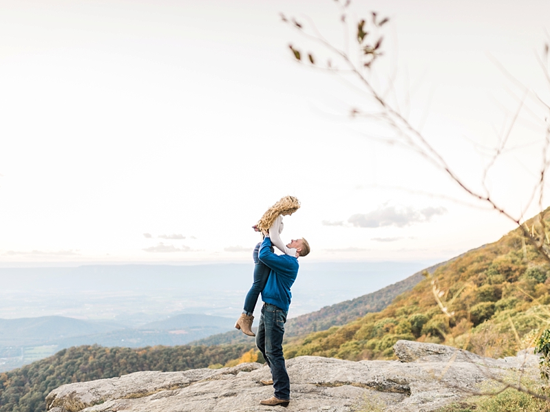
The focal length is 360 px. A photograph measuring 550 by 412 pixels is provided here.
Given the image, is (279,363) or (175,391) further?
(175,391)

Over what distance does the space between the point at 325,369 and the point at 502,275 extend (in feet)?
50.1

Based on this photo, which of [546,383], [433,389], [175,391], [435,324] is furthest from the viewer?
[435,324]

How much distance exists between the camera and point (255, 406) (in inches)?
198

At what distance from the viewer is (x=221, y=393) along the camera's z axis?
5.99 metres

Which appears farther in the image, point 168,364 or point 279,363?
point 168,364

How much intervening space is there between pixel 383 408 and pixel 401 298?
957 inches

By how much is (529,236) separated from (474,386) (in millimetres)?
5646

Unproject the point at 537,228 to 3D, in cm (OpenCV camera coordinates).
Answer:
(110, 10, 151)

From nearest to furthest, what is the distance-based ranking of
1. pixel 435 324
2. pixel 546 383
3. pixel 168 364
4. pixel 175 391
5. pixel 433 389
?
pixel 546 383, pixel 433 389, pixel 175 391, pixel 435 324, pixel 168 364

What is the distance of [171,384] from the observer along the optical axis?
7253 millimetres

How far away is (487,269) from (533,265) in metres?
20.5

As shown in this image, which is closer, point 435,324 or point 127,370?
point 435,324

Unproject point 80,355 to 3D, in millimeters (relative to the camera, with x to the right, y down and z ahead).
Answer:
(-16173, 12464, 29822)

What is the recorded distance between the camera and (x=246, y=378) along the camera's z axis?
6.60m

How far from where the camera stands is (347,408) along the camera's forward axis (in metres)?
5.07

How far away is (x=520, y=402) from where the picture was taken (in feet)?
15.0

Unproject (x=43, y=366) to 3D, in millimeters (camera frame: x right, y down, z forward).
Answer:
(-18857, 13095, 29168)

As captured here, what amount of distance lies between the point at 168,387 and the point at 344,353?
11791mm

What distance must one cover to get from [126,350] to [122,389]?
87.0ft

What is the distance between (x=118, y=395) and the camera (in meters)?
6.91

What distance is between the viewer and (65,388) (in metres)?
7.45

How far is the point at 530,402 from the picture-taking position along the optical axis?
4522 millimetres
